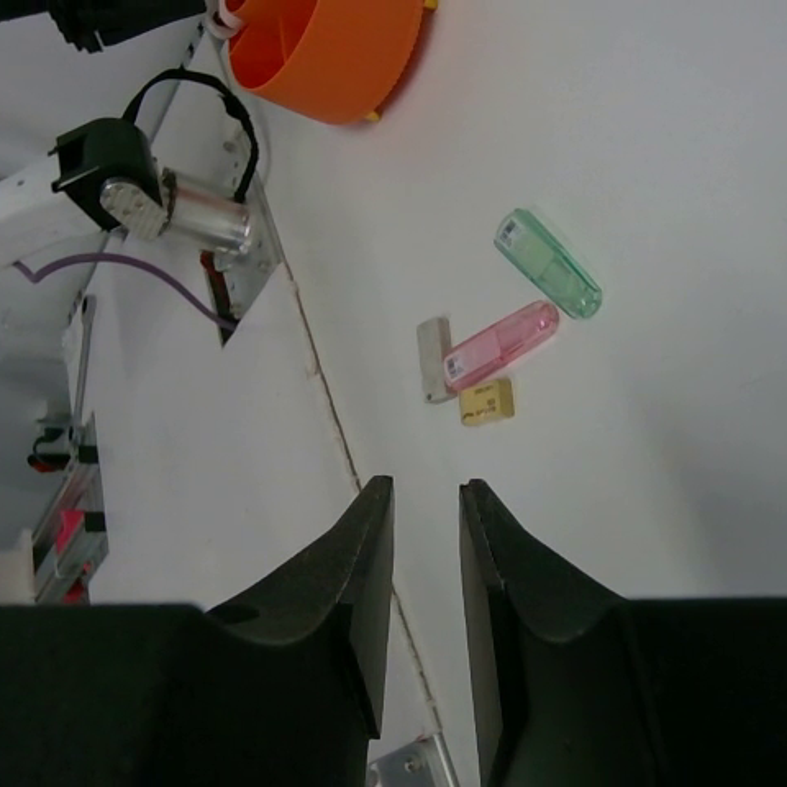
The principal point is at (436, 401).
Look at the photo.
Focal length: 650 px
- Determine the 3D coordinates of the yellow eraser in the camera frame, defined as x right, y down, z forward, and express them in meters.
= (0.030, 0.001, 0.386)
